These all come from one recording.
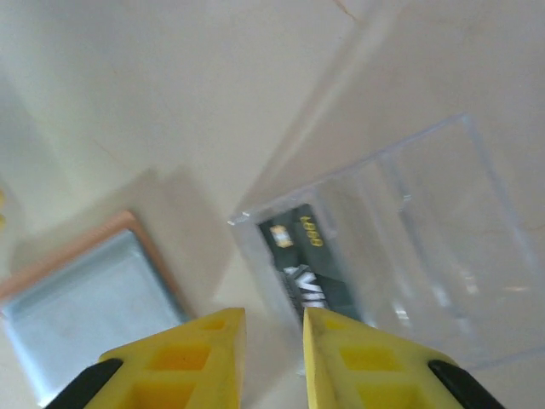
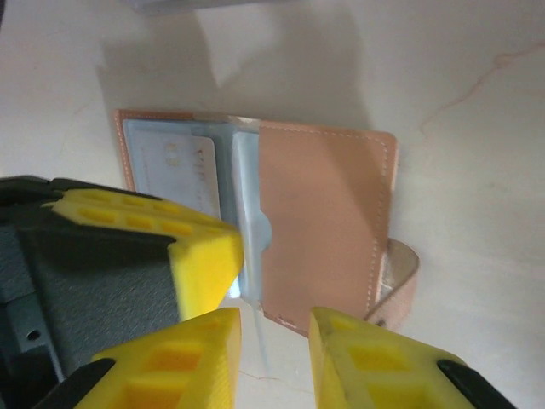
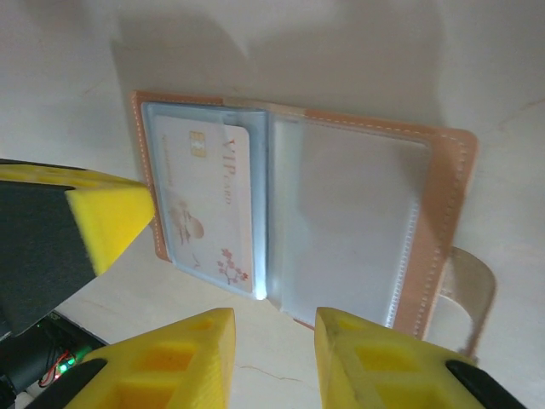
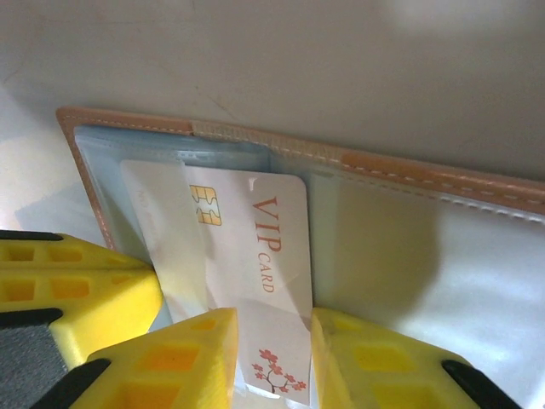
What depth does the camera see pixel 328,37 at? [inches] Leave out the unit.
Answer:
2.4
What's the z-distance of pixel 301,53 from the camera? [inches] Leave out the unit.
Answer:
2.6
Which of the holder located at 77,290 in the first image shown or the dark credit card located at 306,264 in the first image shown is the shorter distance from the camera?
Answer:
dark credit card
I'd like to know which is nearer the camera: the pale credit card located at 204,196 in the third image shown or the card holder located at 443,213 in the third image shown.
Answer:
card holder
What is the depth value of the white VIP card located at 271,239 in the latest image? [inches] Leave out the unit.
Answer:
3.3
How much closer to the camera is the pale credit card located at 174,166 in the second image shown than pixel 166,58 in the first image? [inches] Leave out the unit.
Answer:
1.4
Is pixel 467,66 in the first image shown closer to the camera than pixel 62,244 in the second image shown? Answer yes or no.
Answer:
no
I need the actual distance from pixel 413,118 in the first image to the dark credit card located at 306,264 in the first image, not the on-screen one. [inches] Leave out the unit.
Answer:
4.2
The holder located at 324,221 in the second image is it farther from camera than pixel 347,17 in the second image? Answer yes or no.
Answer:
yes
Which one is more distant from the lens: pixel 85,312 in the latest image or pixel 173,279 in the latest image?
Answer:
pixel 173,279 in the latest image
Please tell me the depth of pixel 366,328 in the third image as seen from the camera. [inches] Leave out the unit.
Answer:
3.0
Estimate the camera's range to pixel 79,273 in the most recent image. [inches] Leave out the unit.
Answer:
3.9
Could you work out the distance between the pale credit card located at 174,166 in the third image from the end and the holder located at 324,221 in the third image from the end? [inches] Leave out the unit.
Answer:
3.1
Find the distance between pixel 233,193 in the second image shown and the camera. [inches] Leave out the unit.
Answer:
6.3
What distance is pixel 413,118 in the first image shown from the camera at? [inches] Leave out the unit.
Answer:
7.6
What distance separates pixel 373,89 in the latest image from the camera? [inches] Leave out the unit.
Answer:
2.4
